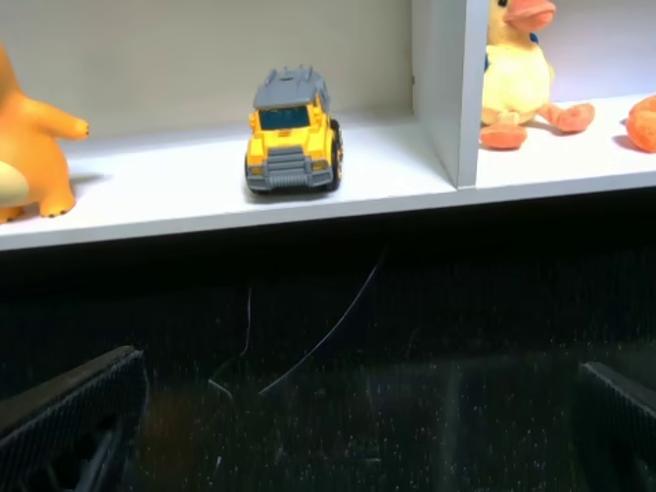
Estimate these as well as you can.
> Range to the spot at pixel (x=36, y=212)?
About 32.5 cm.
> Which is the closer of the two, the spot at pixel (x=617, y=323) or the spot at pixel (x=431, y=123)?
The spot at pixel (x=617, y=323).
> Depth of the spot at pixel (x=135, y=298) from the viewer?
About 38.5 cm.
